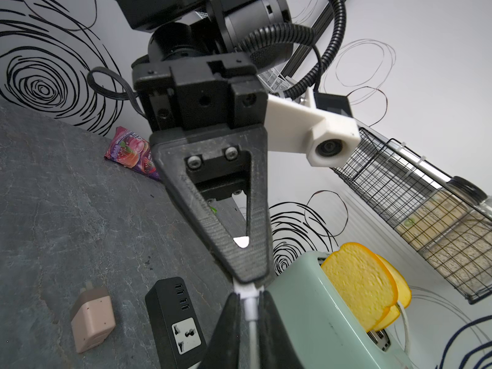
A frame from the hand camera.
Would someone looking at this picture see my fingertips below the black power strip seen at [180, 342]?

no

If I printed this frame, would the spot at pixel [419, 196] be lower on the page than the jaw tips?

no

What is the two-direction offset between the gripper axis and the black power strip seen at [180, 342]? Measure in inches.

left by 3.5 inches and down by 7.8 inches

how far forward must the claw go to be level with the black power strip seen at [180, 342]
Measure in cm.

8.7 centimeters

